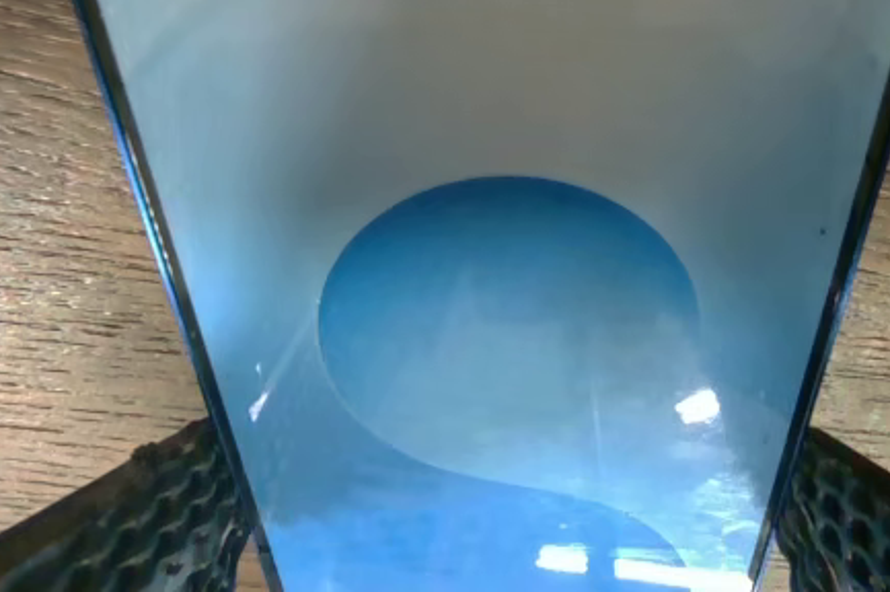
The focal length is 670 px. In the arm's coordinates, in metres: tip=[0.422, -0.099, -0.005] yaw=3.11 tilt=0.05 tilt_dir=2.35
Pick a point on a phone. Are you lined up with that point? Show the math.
Phone: pixel (508, 87)
Where the gripper would land: (519, 459)
Gap right in the image ≈ -0.002 m
Gap up in the image ≈ 0.056 m
Image right, in the arm's axes = (cos(yaw), sin(yaw)) = (cos(3.11), sin(3.11)) = (-1.000, 0.032)
Image up, in the arm's axes = (-sin(yaw), cos(yaw)) = (-0.032, -1.000)
Move = gap right × image right + gap up × image up = -0.002 × (-1.000, 0.032) + 0.056 × (-0.032, -1.000) = (0.000, -0.056) m
Goal = tip + move = (0.422, -0.099) + (0.000, -0.056) = (0.422, -0.155) m
Length of the move = √(0.000² + (-0.056)²) = 0.056 m
Lined up (within 0.02 m)? 0.056 ≥ 0.02, so no
